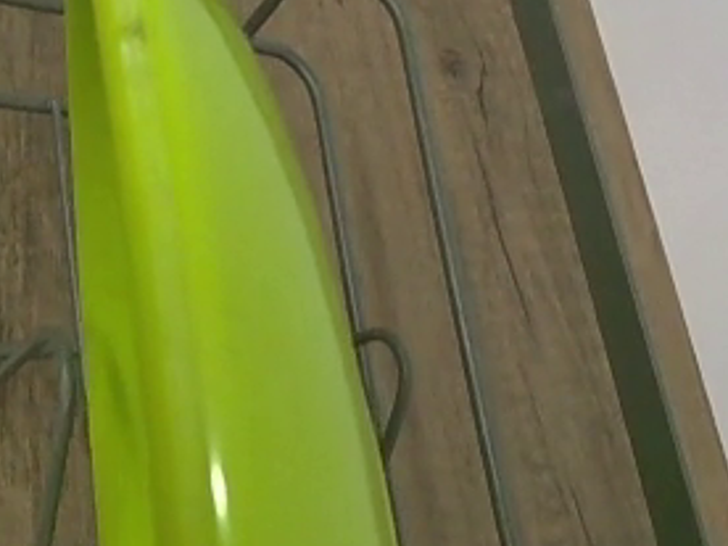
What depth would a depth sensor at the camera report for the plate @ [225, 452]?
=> 64 millimeters
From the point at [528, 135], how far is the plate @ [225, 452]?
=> 334 millimeters
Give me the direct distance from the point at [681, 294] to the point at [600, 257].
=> 221 millimeters
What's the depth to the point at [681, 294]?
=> 402 millimeters
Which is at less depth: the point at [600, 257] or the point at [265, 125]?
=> the point at [265, 125]
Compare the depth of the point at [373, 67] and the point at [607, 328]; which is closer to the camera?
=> the point at [607, 328]
